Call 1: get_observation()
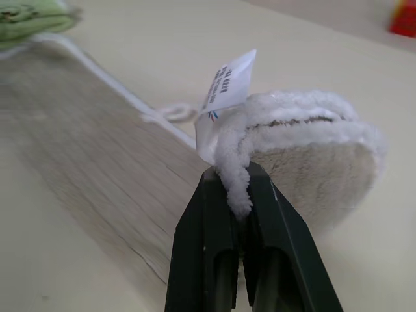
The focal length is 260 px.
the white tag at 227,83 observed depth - 0.119 metres
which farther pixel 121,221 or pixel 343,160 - Pixel 121,221
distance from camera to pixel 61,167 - 0.209 metres
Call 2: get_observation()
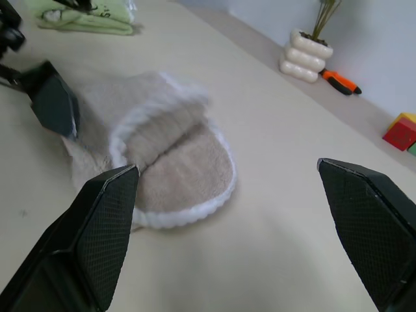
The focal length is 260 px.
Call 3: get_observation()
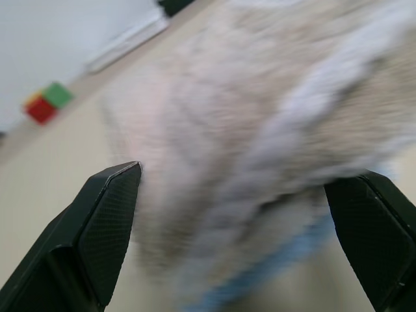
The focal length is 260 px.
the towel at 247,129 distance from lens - 0.073 metres
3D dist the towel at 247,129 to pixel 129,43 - 0.525 metres
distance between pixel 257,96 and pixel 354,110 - 0.026 metres
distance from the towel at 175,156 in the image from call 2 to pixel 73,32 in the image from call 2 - 0.324 metres
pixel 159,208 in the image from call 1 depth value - 0.184 metres
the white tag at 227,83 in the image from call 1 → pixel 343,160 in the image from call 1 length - 0.060 metres
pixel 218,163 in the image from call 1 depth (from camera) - 0.076 metres
